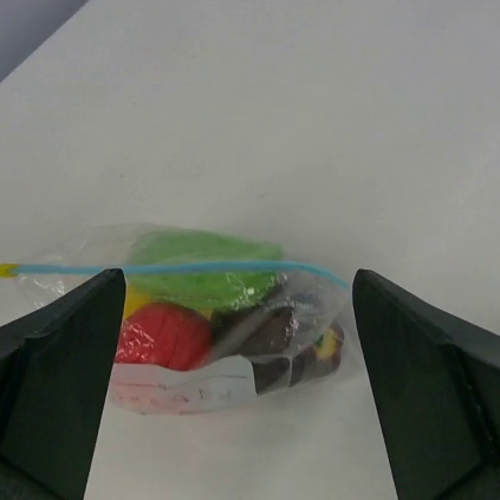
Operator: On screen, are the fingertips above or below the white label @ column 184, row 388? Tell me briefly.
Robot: The fingertips appear above the white label @ column 184, row 388 in the 2D image.
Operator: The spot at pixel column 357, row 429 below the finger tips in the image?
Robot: Yes.
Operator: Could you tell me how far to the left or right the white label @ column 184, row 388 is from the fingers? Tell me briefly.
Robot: Around 3.0 cm left.
